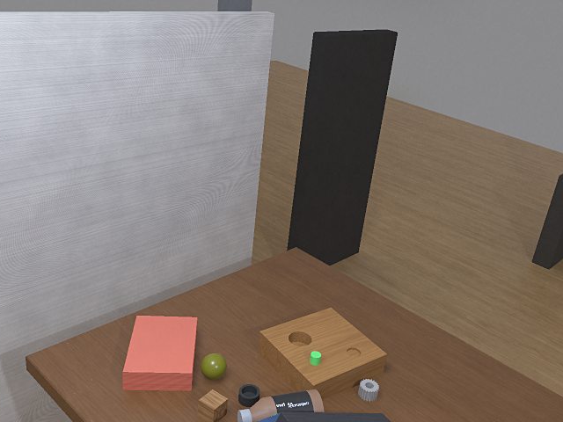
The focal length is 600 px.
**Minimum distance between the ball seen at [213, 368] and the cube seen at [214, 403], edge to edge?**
~1.6 in

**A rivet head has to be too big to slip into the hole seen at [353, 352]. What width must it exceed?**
~0.9 in

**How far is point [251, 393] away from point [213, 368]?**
~2.7 in

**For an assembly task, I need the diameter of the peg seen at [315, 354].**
~0.6 in

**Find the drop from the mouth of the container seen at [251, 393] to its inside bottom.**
~0.5 in

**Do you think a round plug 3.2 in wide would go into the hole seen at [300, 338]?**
no

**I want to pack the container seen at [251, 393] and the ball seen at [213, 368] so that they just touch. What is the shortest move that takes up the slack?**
~1.5 in

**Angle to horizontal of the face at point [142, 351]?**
~0°

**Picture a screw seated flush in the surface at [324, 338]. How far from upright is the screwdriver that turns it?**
~0°

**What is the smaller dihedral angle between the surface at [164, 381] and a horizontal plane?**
~90°

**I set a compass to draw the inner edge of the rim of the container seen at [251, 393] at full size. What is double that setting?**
~0.9 in

